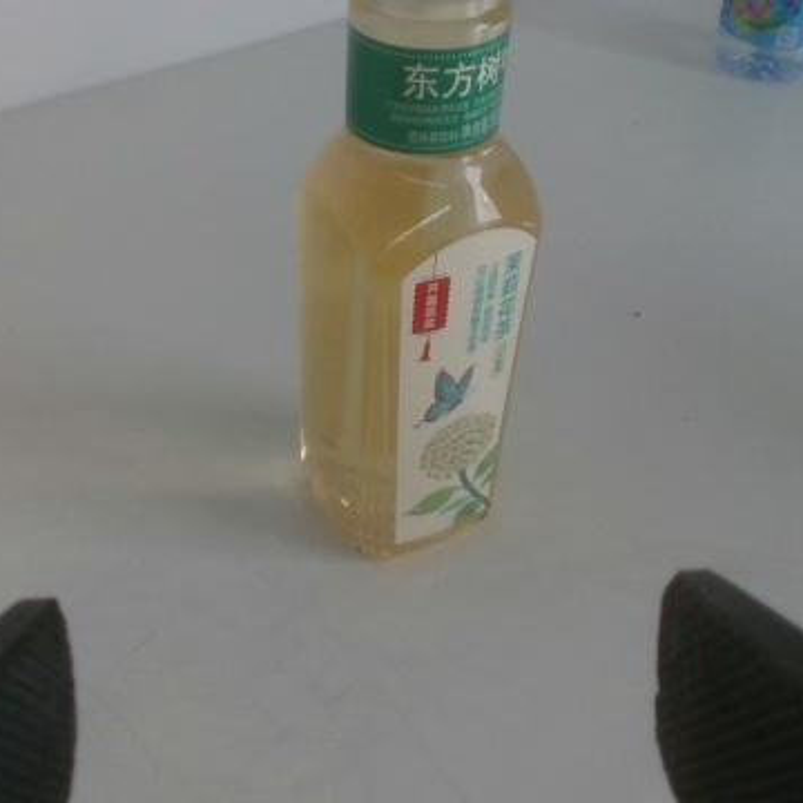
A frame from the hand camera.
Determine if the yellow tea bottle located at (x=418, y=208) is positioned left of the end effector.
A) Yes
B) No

B

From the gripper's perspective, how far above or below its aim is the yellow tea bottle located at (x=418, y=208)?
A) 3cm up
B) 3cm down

A

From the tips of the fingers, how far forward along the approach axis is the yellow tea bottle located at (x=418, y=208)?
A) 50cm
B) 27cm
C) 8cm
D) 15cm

D

